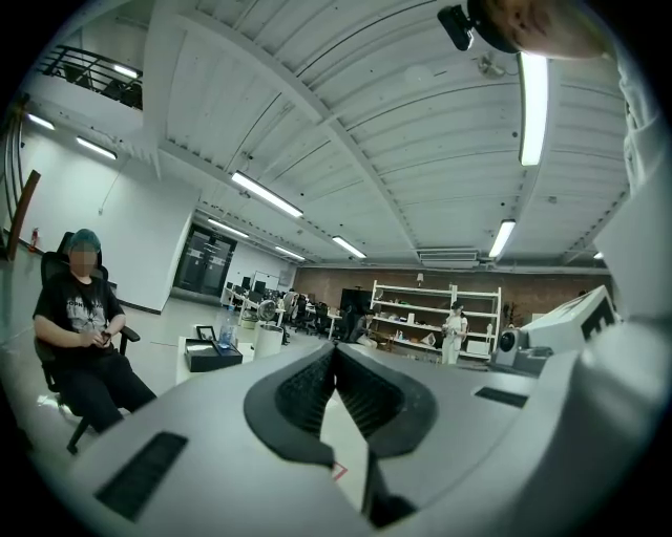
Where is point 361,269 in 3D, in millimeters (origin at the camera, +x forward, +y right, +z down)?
(5248, 906, 38)

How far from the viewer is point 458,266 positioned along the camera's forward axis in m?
3.470

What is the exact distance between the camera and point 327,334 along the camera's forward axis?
4.896m

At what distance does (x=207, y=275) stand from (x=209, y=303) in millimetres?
953

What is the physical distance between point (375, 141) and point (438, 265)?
3528 mm

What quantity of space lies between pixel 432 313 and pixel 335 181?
371.7 centimetres

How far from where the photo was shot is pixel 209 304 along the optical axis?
14.576 ft

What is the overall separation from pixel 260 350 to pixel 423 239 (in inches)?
142.87

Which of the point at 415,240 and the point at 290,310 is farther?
the point at 290,310

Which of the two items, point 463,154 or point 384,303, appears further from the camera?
point 384,303

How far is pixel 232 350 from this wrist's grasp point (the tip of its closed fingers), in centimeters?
86.3

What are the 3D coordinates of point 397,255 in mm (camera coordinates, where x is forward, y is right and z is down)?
(4313, 1781, -357)

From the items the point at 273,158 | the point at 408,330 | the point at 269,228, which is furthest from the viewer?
the point at 269,228

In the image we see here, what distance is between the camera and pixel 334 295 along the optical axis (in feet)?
17.809

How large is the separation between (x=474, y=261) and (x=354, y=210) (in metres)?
2.946

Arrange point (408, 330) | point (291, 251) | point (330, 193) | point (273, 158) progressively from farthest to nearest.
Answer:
point (291, 251)
point (408, 330)
point (330, 193)
point (273, 158)

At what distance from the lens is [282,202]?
221.5 centimetres

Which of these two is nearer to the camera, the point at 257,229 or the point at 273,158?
the point at 273,158

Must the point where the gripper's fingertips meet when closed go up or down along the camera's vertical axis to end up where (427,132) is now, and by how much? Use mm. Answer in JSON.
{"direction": "up", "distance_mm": 1381}

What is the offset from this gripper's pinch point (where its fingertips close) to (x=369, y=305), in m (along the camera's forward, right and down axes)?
(4.362, 0.991, 1.048)

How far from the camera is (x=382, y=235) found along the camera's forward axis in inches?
138.15

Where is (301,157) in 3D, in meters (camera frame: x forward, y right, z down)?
(1.816, -0.429, -1.450)

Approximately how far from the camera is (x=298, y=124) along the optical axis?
1338mm

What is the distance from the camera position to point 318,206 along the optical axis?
2895 mm

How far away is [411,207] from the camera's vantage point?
233.8 cm

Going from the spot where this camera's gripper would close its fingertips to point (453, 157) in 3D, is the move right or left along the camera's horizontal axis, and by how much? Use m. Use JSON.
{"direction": "right", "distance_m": 1.296}

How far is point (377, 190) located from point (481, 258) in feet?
10.133
